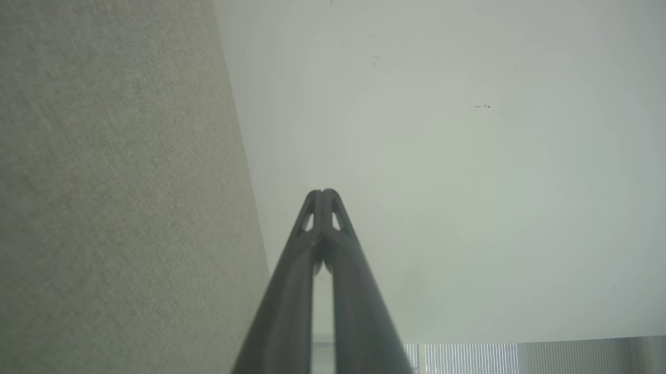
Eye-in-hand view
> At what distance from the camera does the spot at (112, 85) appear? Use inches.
Roughly 6.1 inches.
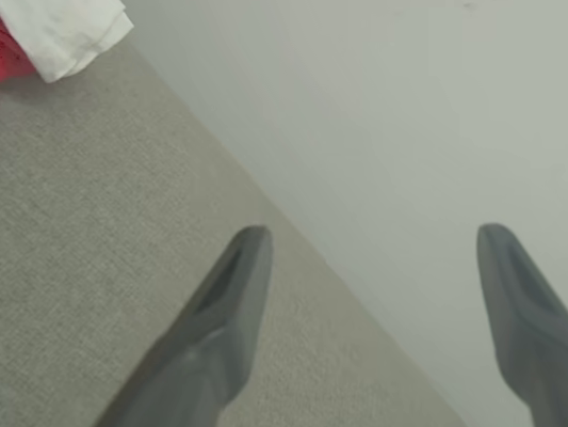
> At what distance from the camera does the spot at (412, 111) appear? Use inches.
Roughly 23.3 inches.
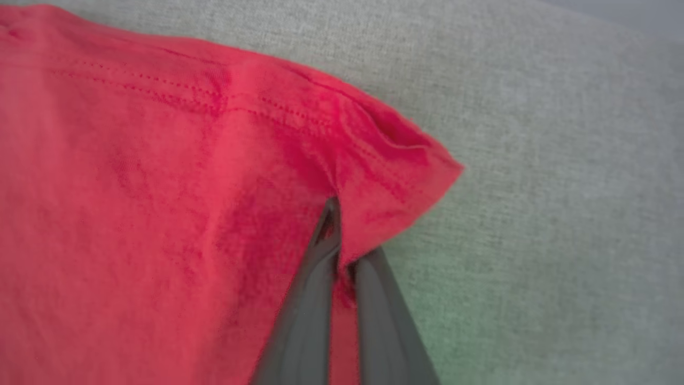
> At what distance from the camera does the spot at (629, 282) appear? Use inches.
Roughly 4.0 inches.
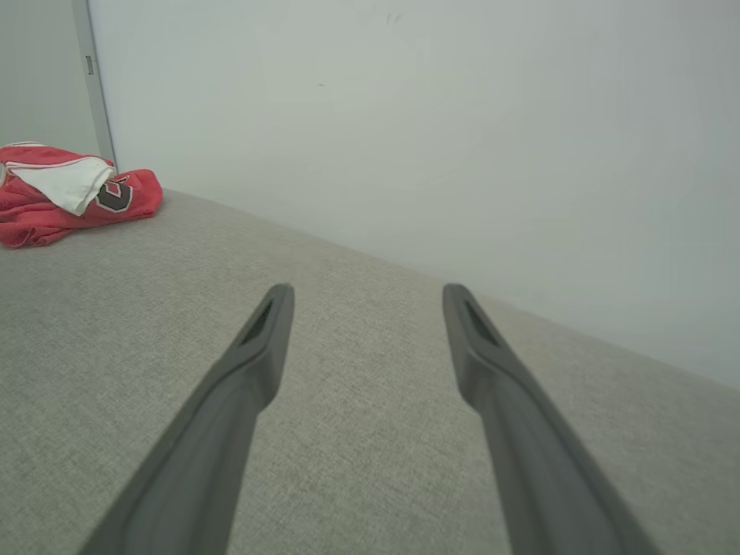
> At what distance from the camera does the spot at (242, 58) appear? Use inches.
Roughly 23.6 inches.
